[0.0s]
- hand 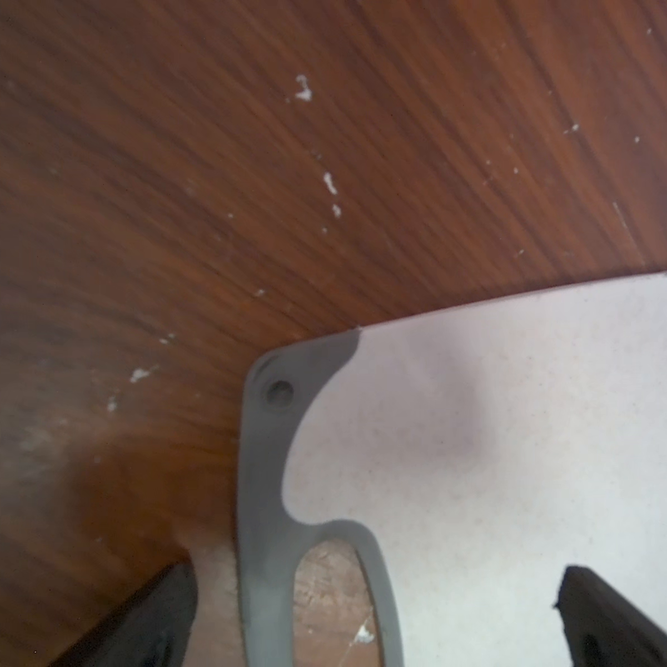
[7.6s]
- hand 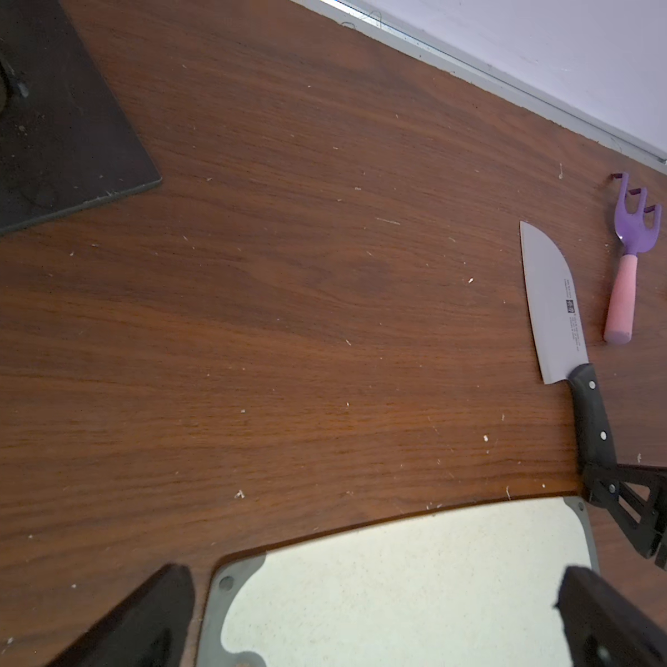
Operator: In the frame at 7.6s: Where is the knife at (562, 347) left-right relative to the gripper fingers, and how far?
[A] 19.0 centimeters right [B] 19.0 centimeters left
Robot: A
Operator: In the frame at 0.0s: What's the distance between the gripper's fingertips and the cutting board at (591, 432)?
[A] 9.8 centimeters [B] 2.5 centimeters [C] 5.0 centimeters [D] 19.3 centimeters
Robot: A
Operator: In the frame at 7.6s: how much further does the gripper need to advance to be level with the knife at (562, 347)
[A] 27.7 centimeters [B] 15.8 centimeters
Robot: A
